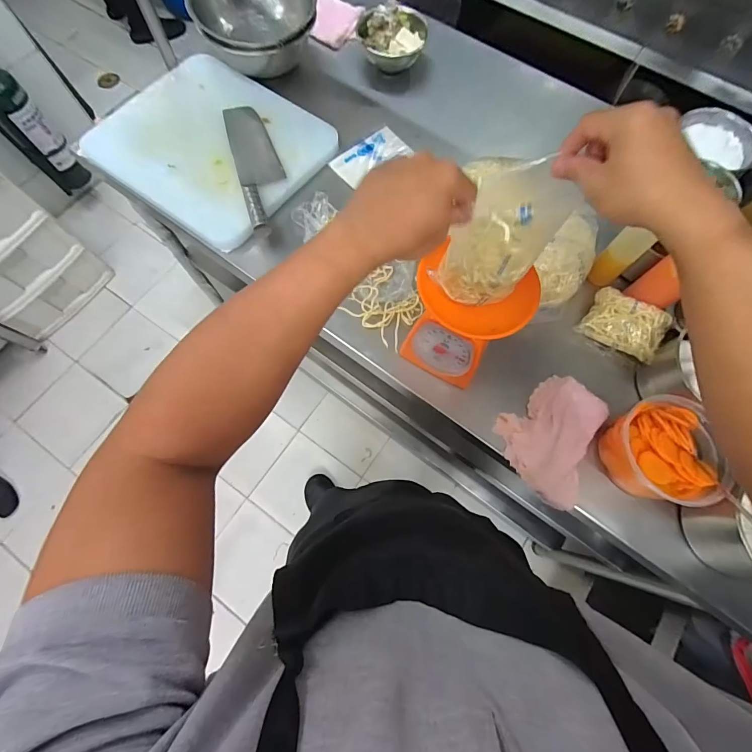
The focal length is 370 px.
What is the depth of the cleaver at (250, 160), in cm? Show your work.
Endpoints: (232, 107), (266, 226)
Real span: about 23.3 cm
Span in pixels = sqrt((266 - 232)^2 + (226 - 107)^2) = 124 px
Depth = focal length * real span / span in pixels = 370 * 23.3 / 124 = 69.5 cm
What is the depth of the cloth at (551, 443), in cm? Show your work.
Endpoints: (496, 419), (577, 500)
Real span: about 17.6 cm
Span in pixels = sqrt((577 - 496)^2 + (500 - 419)^2) = 115 px
Depth = focal length * real span / span in pixels = 370 * 17.6 / 115 = 56.6 cm
